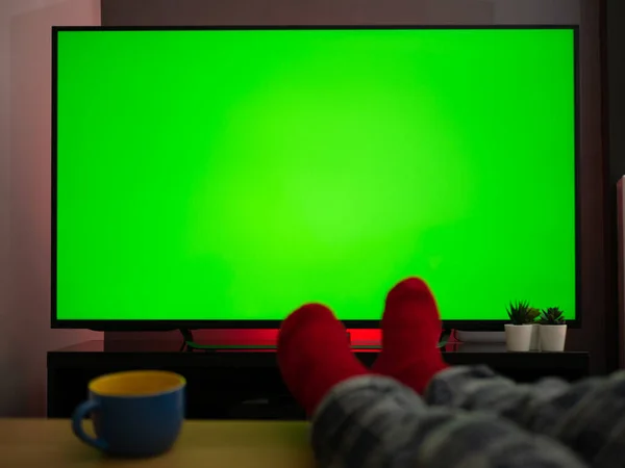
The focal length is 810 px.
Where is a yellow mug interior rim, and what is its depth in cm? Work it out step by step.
Location: (136, 383)
Edge pixels: (89, 386), (185, 381)
Apparent span = √((185 - 89)² + (386 - 381)²) = 96 px
Actual span ≈ 11.5 cm
Distance from the camera = focal length · actual span / apparent span = 810 · 11.5 / 96 = 97.0 cm
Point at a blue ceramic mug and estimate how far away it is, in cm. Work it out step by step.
Location: (133, 412)
Edge pixels: (72, 426), (183, 400)
Apparent span = √((183 - 72)² + (426 - 400)²) = 114 px
Actual span ≈ 12.8 cm
Distance from the camera = focal length · actual span / apparent span = 810 · 12.8 / 114 = 90.9 cm
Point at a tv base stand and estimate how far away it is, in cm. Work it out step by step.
Location: (252, 373)
Edge pixels: (48, 378), (585, 365)
Apparent span = √((585 - 48)² + (378 - 365)²) = 537 px
Actual span ≈ 111.5 cm
Distance from the camera = focal length · actual span / apparent span = 810 · 111.5 / 537 = 168.2 cm
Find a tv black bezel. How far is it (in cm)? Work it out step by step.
Location: (276, 323)
Edge pixels: (51, 224), (576, 153)
Apparent span = √((576 - 51)² + (224 - 153)²) = 530 px
Actual span ≈ 119.0 cm
Distance from the camera = focal length · actual span / apparent span = 810 · 119.0 / 530 = 181.9 cm
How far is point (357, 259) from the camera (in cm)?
182.4
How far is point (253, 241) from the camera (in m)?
1.831
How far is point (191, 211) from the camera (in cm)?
183.9
